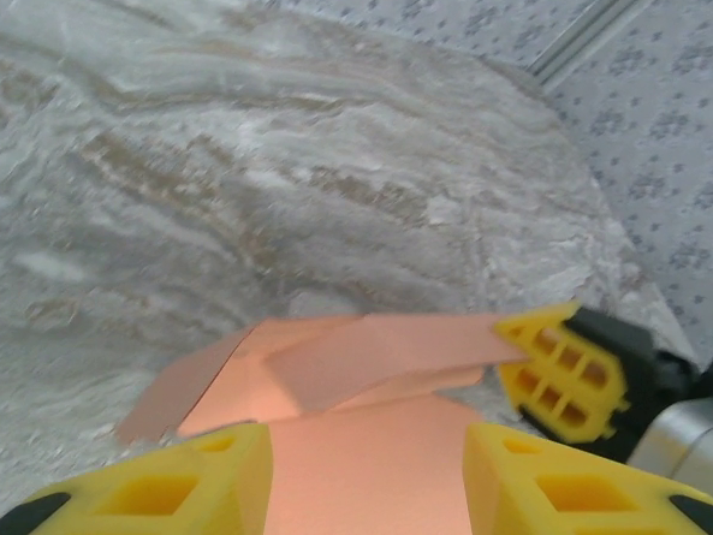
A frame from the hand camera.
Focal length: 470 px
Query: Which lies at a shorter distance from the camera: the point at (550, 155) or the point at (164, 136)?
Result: Looks like the point at (164, 136).
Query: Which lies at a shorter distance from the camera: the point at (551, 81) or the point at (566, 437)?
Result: Looks like the point at (566, 437).
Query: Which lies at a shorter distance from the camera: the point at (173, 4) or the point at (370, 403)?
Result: Looks like the point at (370, 403).
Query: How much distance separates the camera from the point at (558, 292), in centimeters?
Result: Maybe 49.2 cm.
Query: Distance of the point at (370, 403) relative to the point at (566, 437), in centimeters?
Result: Looks like 14.2 cm.
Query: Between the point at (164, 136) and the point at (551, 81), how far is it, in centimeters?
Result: Estimated: 66.9 cm.
